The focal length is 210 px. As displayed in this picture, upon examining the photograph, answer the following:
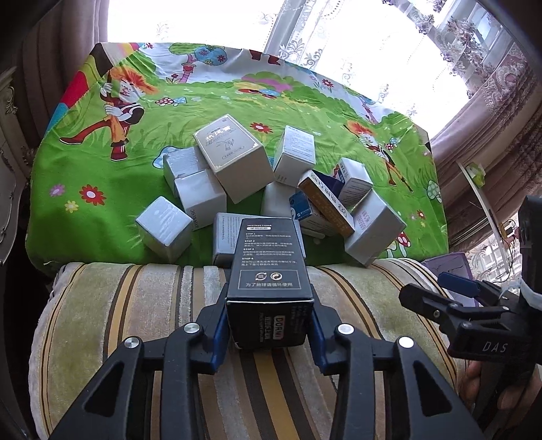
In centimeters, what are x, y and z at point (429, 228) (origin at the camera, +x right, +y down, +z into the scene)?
(37.7, -1.3, 37.8)

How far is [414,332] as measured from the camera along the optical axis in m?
0.124

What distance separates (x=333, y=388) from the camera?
0.295ft

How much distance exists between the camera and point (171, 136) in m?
0.266

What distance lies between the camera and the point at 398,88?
0.596 meters

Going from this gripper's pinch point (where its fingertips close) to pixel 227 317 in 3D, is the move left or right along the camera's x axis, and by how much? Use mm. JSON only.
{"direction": "left", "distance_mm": 18}

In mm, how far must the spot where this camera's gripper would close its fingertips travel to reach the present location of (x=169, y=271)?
76

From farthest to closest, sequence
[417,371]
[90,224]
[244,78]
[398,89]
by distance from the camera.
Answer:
1. [398,89]
2. [244,78]
3. [90,224]
4. [417,371]

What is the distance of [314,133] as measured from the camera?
0.390 m

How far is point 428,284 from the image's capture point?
0.606 ft

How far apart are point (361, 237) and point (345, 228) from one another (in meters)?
0.022

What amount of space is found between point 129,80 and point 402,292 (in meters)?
0.536

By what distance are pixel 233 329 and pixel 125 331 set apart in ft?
0.221

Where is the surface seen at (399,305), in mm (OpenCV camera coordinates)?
(116, 62, 149)

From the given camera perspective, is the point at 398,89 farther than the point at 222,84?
Yes

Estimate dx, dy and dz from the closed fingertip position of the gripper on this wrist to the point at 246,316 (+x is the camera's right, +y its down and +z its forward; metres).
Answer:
(-0.009, 0.002, -0.044)

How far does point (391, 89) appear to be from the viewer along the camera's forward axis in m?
0.607

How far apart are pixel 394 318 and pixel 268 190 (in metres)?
0.187

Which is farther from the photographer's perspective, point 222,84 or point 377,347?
point 222,84

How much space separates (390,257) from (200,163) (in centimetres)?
29.8

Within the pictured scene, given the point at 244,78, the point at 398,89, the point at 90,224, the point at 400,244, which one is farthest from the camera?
the point at 398,89

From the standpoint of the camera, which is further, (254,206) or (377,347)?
(254,206)

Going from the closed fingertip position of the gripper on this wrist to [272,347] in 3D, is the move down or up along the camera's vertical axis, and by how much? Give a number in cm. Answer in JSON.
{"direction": "down", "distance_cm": 2.6}

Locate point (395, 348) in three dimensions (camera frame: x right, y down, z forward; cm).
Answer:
(5.0, 4.5, 6.1)

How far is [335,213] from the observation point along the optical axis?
208 millimetres

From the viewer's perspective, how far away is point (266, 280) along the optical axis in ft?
0.306

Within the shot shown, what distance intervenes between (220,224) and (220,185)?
0.127 feet
